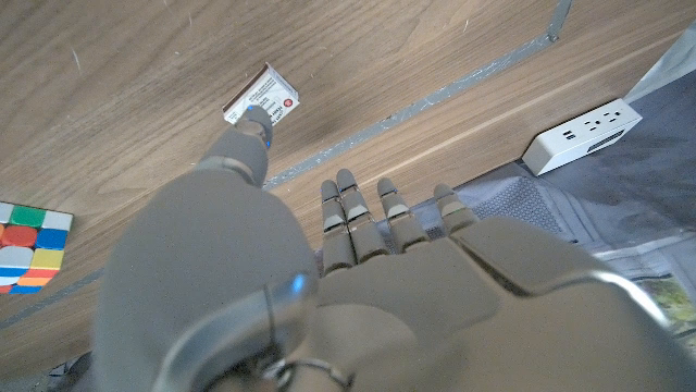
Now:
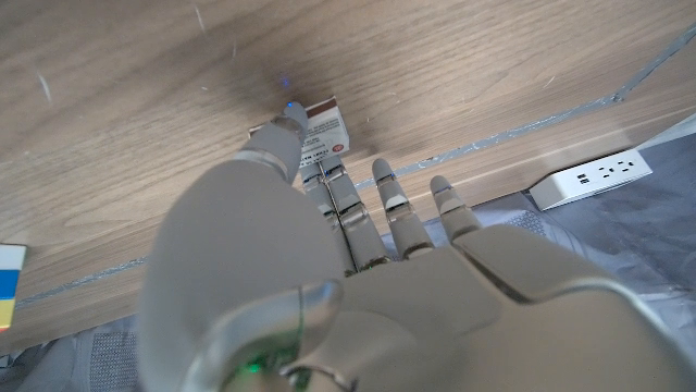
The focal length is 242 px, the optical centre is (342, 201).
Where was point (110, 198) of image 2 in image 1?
[127, 163]
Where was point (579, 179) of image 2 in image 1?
[565, 136]
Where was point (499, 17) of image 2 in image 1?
out of view
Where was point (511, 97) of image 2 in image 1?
[436, 44]
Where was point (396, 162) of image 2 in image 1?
[357, 123]
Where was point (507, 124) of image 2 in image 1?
[449, 74]
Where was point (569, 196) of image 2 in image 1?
[557, 154]
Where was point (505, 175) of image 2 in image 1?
[482, 138]
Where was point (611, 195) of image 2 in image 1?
[609, 151]
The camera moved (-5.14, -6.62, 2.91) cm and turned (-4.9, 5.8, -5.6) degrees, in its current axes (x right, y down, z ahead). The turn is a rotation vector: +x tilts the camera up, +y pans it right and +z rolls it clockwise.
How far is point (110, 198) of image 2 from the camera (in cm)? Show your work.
In image 1: (127, 163)
Lens distortion: small
Without the rotation = (127, 163) rotated by (4.9, -5.8, 5.6) degrees = (80, 111)
Disparity in y = 111 − 198 = -87 px
Pixels from centre = 111 − 201 = -90 px
Depth = (focal length × move down − pixels from centre × move ahead) / disparity = (242 × (-6.62) − (-90) × 2.91) / (-87) = (-1602.04 − (-261.9)) / (-87) = -1340.14 / (-87) = 15.4 cm
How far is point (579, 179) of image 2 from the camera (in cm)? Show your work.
In image 1: (565, 136)
Lens distortion: small
Without the rotation = (565, 136) rotated by (4.9, -5.8, 5.6) degrees = (533, 140)
Disparity in x = 533 − 579 = -46 px
Pixels from centre = 533 − 342 = 191 px
Depth = (focal length × move right − pixels from centre × move ahead) / disparity = (242 × (-5.14) − 191 × 2.91) / (-46) = (-1243.88 − 555.81) / (-46) = -1799.69 / (-46) = 39.1 cm
